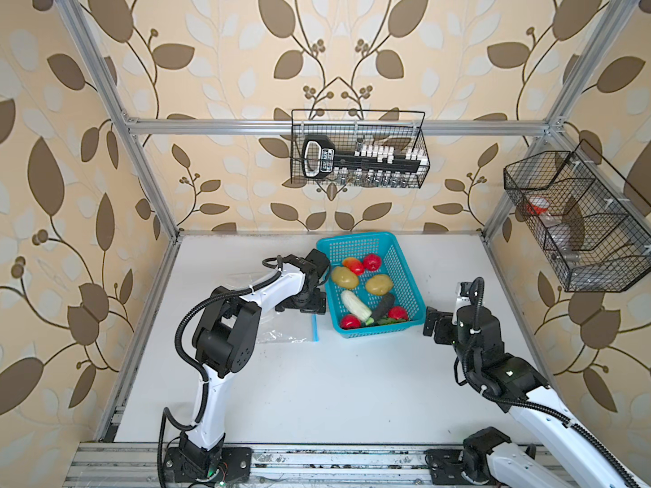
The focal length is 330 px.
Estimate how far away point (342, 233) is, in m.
1.263
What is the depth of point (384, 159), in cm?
83.3
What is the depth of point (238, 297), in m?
0.575
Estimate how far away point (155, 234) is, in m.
1.157
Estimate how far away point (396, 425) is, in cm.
82.1
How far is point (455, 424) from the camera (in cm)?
81.1
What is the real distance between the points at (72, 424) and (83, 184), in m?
0.563
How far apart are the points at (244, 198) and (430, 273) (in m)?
0.680
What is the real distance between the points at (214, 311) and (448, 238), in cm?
96.8
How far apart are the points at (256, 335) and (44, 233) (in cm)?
49.7
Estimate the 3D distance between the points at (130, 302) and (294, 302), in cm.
50.9
